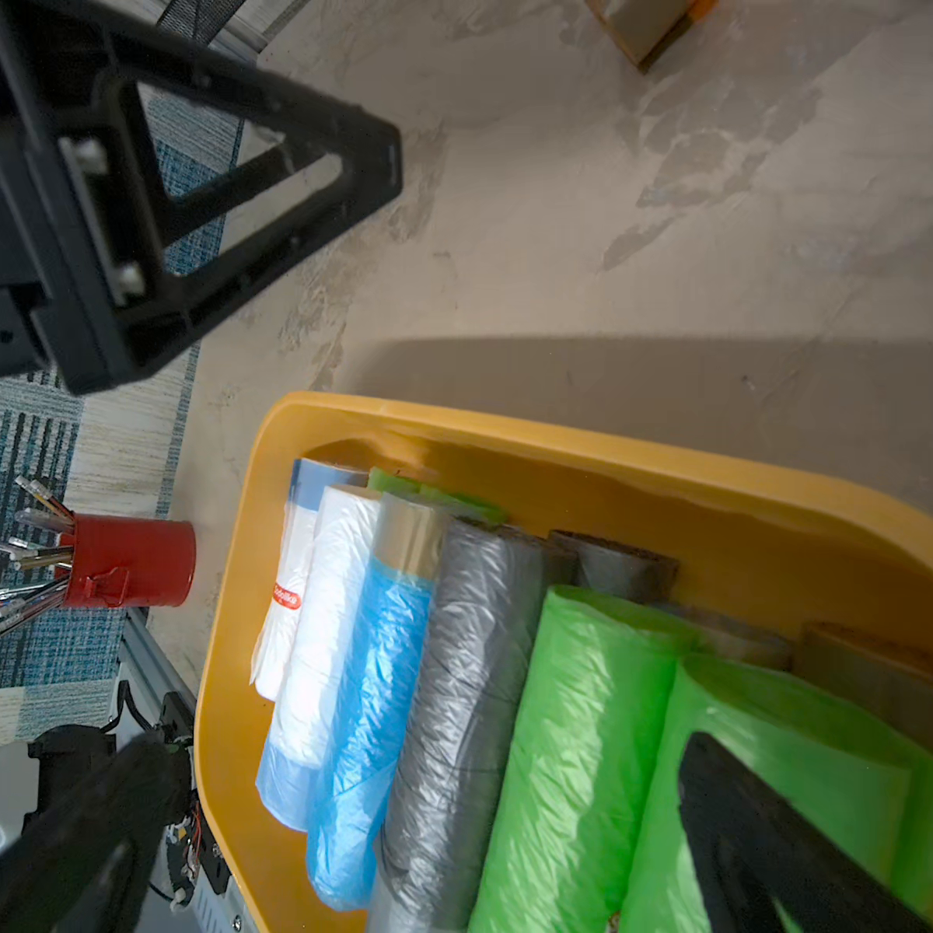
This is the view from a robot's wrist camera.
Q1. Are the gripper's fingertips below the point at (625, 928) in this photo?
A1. No.

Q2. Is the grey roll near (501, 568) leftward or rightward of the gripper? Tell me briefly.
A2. right

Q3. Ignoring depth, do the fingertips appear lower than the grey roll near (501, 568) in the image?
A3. Yes.

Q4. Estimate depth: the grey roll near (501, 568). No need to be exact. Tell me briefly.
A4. Maybe 17 centimetres.

